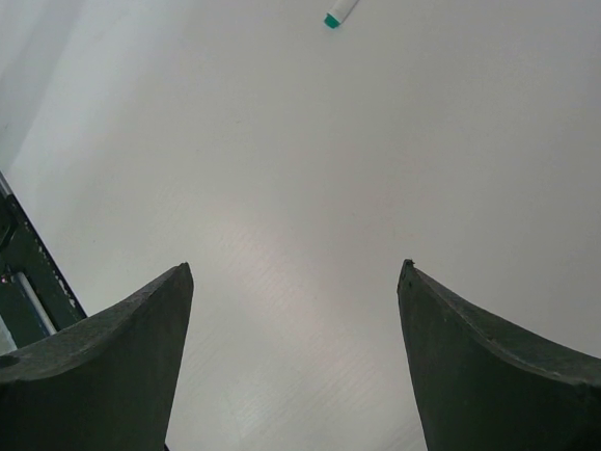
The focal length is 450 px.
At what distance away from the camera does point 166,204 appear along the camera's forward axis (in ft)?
1.406

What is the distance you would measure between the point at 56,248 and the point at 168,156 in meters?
0.198

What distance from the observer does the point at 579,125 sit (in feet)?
0.880

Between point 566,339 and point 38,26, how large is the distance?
2.021ft

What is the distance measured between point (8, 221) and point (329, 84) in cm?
44.0

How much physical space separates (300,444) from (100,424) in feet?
1.039

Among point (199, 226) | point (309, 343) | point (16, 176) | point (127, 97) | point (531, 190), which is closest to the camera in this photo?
point (531, 190)

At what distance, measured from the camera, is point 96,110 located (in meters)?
0.475

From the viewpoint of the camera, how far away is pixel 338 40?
0.342 metres

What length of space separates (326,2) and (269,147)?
0.120 meters

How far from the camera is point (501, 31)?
0.945 ft

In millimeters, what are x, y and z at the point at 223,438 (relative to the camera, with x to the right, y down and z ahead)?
(-69, 190, 398)

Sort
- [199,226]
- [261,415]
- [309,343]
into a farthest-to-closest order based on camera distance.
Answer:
[199,226], [261,415], [309,343]

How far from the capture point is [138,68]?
44.5cm

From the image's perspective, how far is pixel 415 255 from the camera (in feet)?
1.037

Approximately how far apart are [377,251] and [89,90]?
36.1cm

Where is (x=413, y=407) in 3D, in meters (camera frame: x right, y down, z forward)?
(0.081, 0.130, 0.318)

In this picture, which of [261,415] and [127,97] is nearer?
[261,415]

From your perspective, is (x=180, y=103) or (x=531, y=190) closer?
(x=531, y=190)

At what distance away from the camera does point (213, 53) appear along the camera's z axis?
40.0 centimetres

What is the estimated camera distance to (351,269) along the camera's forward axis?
0.339 m

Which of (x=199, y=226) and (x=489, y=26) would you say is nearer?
(x=489, y=26)

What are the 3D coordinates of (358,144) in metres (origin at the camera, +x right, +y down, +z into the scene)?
(0.044, -0.060, 0.336)
